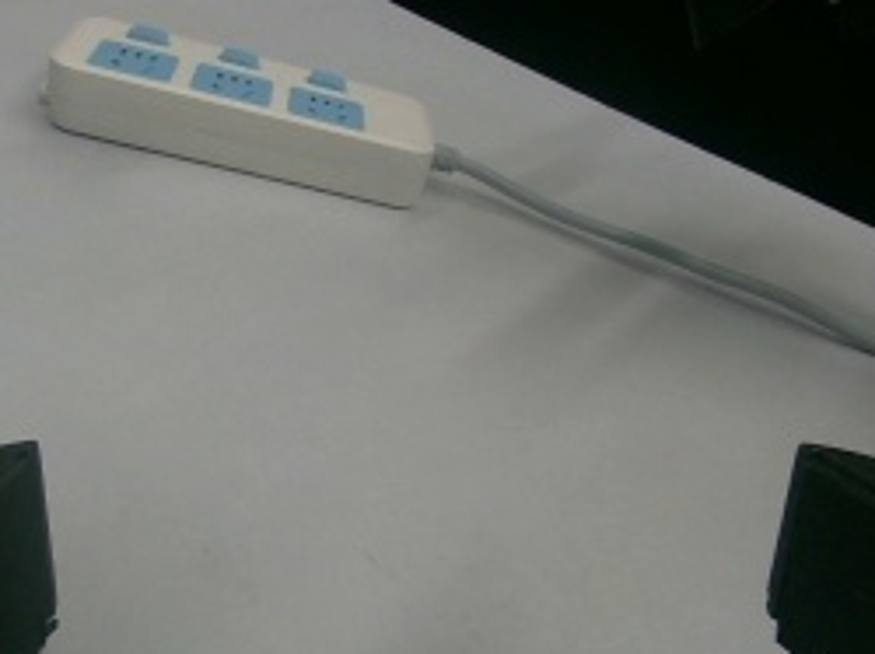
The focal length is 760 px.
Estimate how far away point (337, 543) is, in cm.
19.9
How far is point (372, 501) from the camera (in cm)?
21.3
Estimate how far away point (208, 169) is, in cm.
32.8
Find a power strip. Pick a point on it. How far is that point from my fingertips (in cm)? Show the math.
Where the fingertips would meet: at (404, 470), depth: about 11.4 cm
Power strip: at (162, 92), depth: about 30.9 cm
Ahead = object depth - fingertip depth = 30.9 - 11.4 = 19.5 cm
Right of the fingertips: about -8.2 cm
Down from the fingertips: about -14.1 cm
Distance = sqrt(ahead^2 + right^2 + down^2) = sqrt(19.5^2 + (-8.2)^2 + (-14.1)^2) = 25.4 cm
